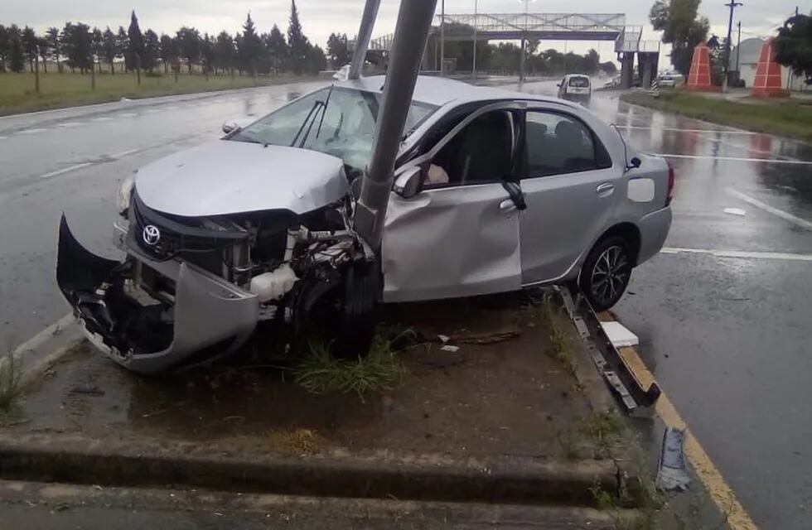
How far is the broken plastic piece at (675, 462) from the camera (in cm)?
417.2
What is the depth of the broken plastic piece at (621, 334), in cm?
627.0
